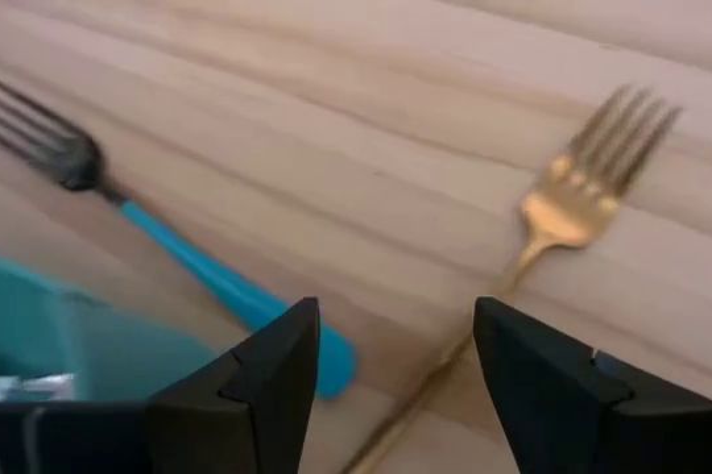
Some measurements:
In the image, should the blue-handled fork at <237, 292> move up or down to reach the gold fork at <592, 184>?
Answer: up
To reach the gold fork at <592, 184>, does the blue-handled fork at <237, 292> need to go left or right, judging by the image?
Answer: right
